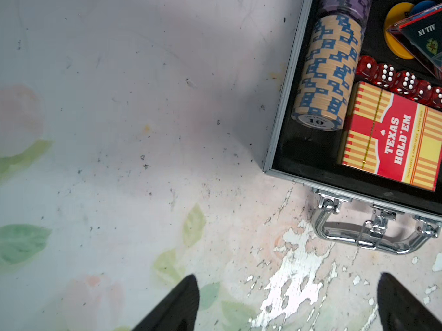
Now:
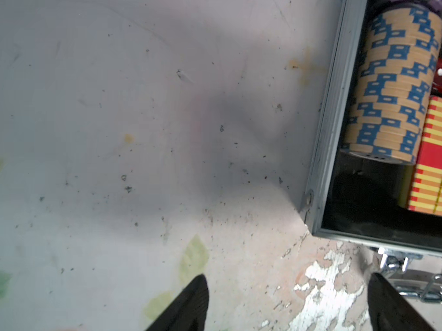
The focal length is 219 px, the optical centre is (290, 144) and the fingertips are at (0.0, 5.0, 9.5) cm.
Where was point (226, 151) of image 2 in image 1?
[221, 139]
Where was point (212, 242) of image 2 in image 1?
[208, 210]
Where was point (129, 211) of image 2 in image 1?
[145, 183]
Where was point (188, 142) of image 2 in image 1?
[192, 131]
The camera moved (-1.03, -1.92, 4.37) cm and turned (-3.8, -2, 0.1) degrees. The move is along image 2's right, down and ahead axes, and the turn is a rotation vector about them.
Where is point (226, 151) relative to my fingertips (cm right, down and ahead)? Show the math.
Match in image 1: (221, 139)
Lens distortion: small
With the camera's turn undone = (221, 139) rotated by (3.8, 2, -0.1) degrees = (229, 125)
Shift in y = 125 - 151 = -26 px
Pixels from centre = 125 - 144 = -19 px
Depth = (focal length · move down - pixels from centre · move ahead) / shift = (219 · (-1.92) - (-19) · 4.37) / (-26) = (-420.48 - (-83.03)) / (-26) = -337.45 / (-26) = 13.0 cm
Right of the camera = (x - centre x) · depth / focal length = (226 - 290) · 13.0 / 219 = -3.8 cm
Down from the camera = (y - centre y) · depth / focal length = (151 - 144) · 13.0 / 219 = 0.4 cm
Offset = (right, down, depth) - fingertips = (-3.8, 0.4, 13.0) - (0.0, 5.0, 9.5) = (-3.8, -4.6, 3.5) cm
Between the fingers? no
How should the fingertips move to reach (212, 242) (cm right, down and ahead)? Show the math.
Match in image 1: (208, 210)
Lens distortion: small
With the camera's turn undone = (208, 210) rotated by (3.8, 2, -0.1) degrees = (218, 194)
Shift in y = 194 - 242 = -48 px
Pixels from centre = 194 - 144 = 50 px
Depth = (focal length · move down - pixels from centre · move ahead) / shift = (219 · (-1.92) - 50 · 4.37) / (-48) = (-420.48 - 218.5) / (-48) = -638.98 / (-48) = 13.3 cm
Right of the camera ≈ -4.8 cm
Down from the camera ≈ 5.5 cm
Offset = (right, down, depth) - fingertips = (-4.8, 5.5, 13.3) - (0.0, 5.0, 9.5) = (-4.8, 0.5, 3.8) cm
Between the fingers? no
